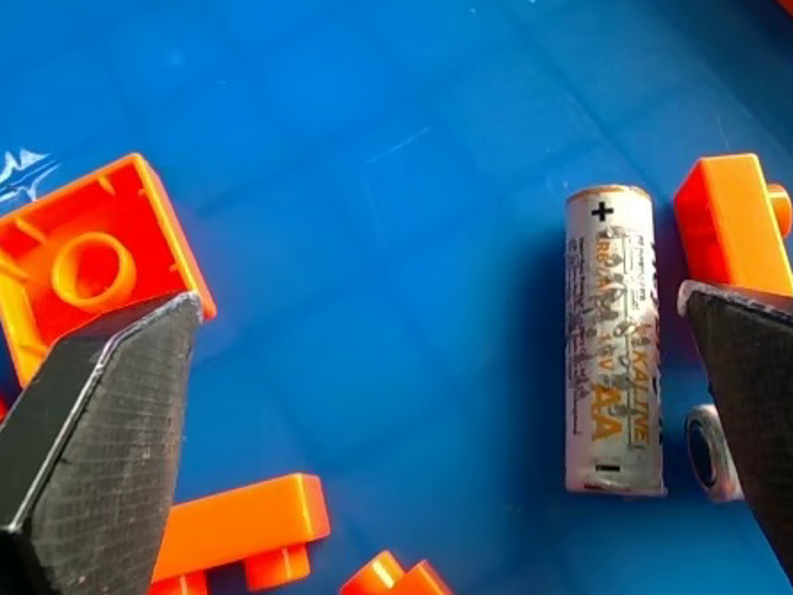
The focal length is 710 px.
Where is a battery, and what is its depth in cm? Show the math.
Pixel: (612, 268)
Edges: (615, 186), (615, 492)
Span in pixels = 492 − 186 = 306 px
Actual span ≈ 4.7 cm
Distance = focal length × actual span ÷ span in pixels = 710 × 4.7 ÷ 306 = 10.9 cm
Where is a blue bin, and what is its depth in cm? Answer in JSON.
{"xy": [371, 54], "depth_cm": 14.2}
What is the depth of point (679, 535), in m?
0.10
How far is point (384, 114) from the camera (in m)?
0.14
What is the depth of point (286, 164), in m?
0.13
